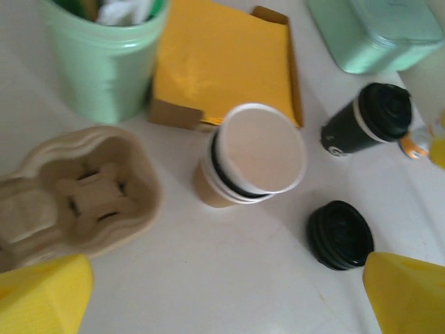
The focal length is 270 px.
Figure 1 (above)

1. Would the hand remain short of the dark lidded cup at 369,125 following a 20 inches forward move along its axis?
No
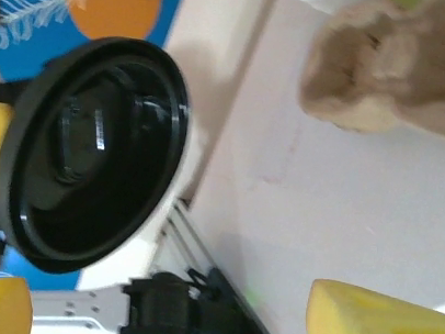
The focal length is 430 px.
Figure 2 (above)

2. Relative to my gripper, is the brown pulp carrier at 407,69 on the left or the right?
Right!
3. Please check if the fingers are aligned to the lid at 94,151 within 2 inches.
Yes
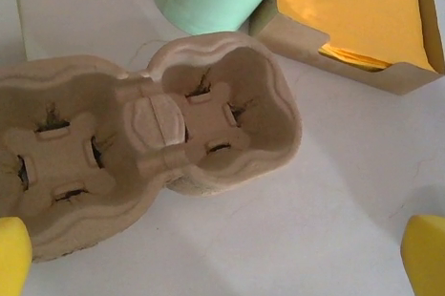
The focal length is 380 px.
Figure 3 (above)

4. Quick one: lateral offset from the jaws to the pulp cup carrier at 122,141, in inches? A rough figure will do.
From here, 2 inches to the left.
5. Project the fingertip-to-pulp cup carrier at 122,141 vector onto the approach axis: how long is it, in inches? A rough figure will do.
Close to 5 inches.
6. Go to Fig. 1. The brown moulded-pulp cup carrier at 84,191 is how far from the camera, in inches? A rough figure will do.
I'd say 10 inches.
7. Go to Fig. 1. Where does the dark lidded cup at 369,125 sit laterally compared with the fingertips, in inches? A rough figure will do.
Should be 7 inches to the right.
